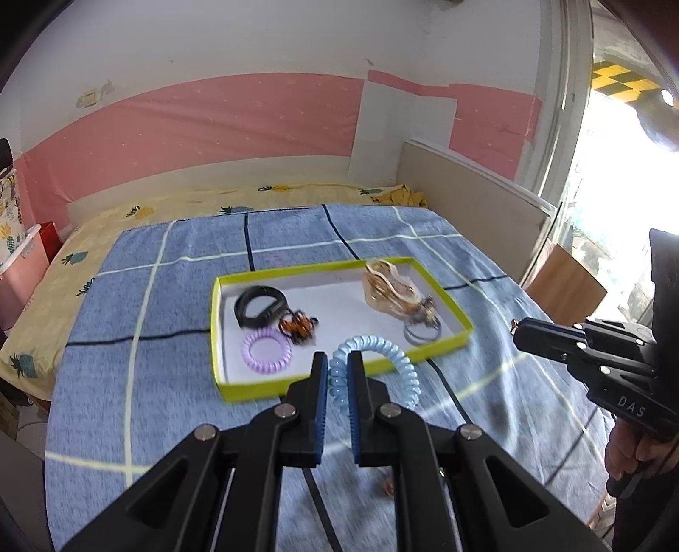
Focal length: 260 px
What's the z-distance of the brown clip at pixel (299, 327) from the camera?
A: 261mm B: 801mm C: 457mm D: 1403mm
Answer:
A
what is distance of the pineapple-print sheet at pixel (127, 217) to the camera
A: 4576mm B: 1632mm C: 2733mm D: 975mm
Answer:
D
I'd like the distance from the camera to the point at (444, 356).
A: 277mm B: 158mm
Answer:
A
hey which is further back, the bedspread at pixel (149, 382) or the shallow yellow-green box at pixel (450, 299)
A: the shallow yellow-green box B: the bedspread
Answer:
A
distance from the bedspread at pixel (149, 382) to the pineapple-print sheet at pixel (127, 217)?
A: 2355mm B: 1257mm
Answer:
B
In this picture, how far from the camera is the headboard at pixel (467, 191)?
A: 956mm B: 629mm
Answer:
A
